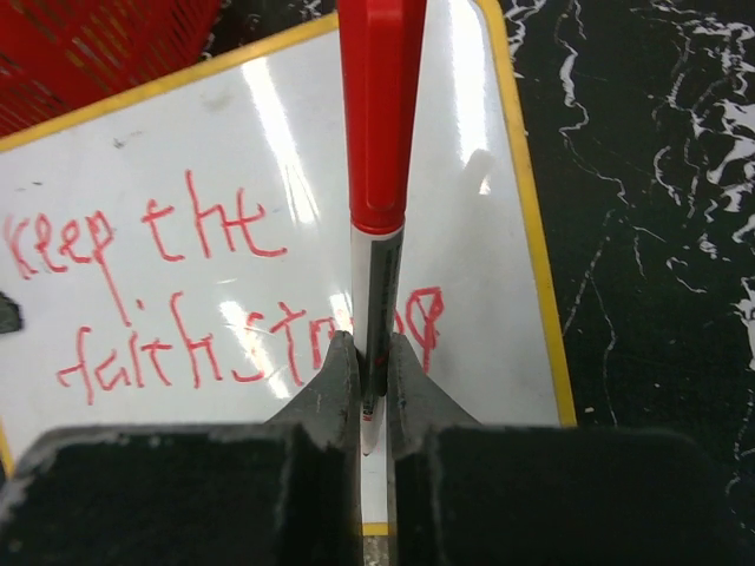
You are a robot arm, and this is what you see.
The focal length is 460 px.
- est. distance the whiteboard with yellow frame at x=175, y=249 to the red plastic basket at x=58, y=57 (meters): 0.259
